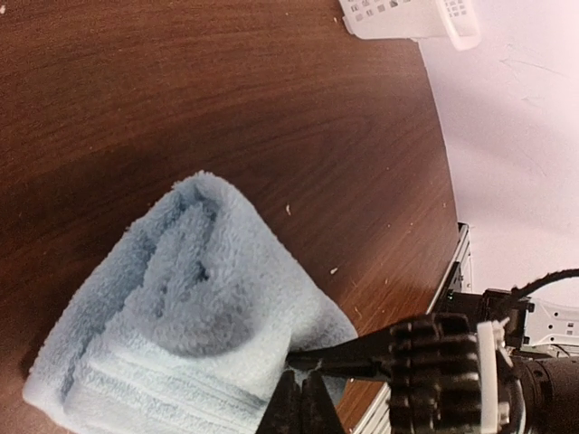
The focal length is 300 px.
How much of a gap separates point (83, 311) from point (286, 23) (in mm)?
229

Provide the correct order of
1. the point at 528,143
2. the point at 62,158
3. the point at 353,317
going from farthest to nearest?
1. the point at 528,143
2. the point at 353,317
3. the point at 62,158

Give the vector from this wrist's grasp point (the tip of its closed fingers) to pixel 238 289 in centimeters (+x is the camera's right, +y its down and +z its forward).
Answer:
(-2.3, -2.9, 2.0)

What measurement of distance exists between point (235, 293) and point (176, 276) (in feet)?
0.08

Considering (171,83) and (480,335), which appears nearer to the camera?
(480,335)

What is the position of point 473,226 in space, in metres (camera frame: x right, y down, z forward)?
(0.368, 0.000, 0.563)

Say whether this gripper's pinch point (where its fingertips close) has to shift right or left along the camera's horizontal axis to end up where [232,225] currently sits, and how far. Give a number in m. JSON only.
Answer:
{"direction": "left", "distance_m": 0.026}

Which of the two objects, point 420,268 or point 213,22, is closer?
point 213,22

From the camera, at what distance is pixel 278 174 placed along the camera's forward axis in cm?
19.7

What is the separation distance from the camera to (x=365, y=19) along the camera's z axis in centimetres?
23.4

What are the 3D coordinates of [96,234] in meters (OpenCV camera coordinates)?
(-0.090, 0.004, 0.116)

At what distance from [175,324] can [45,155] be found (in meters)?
0.09

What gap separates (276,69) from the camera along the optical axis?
0.635 ft

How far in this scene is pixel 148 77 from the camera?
0.13 metres

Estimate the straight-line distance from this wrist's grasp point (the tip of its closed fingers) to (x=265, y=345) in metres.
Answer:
0.04

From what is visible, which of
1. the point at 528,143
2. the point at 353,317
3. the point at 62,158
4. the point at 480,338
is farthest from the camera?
the point at 528,143

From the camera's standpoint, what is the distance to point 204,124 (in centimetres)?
15.6

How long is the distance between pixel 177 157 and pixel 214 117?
0.03 meters

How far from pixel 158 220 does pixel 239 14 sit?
5.76 inches

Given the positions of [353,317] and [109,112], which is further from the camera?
[353,317]

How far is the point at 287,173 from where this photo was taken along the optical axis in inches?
7.98

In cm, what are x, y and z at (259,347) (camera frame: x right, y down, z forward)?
(-1.7, 5.4, 12.7)

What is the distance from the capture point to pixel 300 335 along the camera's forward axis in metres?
0.16

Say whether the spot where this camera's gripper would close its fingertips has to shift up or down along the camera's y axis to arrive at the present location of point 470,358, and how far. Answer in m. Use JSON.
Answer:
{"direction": "up", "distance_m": 0.020}

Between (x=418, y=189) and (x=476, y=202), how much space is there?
25.4 cm

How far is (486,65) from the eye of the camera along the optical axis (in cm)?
40.4

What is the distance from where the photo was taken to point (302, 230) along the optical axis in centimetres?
21.4
